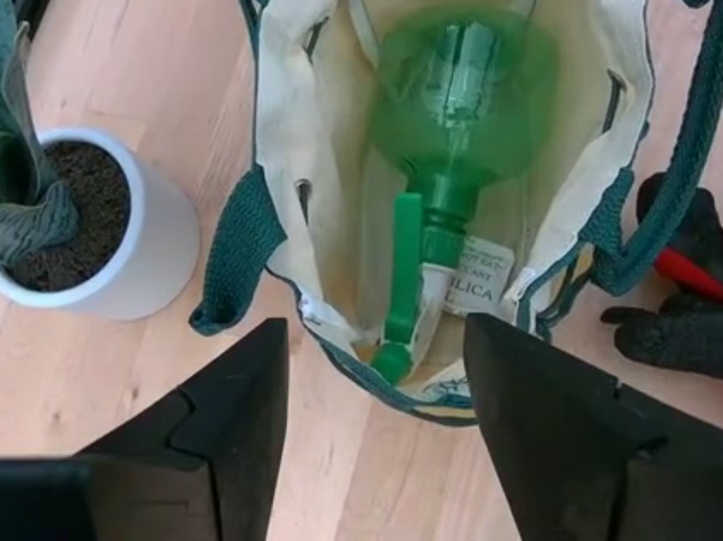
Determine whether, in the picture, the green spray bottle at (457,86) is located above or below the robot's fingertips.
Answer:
Above
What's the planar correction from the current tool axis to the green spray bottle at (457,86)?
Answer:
Right: 0.051 metres, up: 0.034 metres
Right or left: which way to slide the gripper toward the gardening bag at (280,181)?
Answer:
Left
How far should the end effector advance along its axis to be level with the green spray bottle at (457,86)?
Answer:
About 0.164 metres
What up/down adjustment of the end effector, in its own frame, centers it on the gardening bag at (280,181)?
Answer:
Up: 0.009 metres
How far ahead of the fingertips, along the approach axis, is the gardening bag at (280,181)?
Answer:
About 0.084 metres
